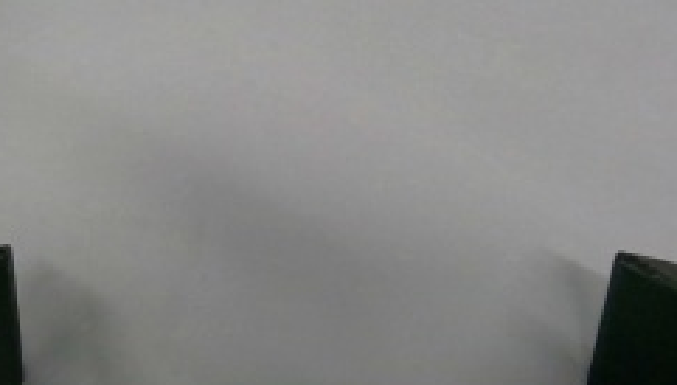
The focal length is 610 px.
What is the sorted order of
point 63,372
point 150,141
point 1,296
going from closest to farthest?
1. point 1,296
2. point 63,372
3. point 150,141

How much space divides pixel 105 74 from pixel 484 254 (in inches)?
3.63

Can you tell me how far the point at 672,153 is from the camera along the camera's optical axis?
0.448 feet

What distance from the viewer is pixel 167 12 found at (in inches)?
5.66

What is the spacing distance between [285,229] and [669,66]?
91 millimetres

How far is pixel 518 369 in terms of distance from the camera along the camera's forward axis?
12.2cm

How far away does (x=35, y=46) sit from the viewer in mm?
138

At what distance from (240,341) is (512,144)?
0.072 m

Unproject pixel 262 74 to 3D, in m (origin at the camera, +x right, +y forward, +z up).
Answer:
(-0.018, 0.140, 0.027)

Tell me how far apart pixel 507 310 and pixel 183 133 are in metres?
0.076

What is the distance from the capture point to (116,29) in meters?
0.141

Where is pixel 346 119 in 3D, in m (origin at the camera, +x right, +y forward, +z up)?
(0.001, 0.137, 0.016)

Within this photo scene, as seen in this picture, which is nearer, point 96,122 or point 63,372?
point 63,372

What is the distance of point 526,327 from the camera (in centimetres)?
12.4

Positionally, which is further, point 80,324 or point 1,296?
point 80,324

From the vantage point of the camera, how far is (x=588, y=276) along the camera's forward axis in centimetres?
12.9

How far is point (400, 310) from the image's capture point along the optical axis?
124 mm

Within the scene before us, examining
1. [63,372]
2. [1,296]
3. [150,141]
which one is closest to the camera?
[1,296]

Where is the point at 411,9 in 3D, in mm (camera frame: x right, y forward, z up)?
(16, 150, 43)

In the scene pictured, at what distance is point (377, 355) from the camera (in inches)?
4.78

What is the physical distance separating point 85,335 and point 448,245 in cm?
7.5

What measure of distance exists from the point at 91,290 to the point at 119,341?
0.012m
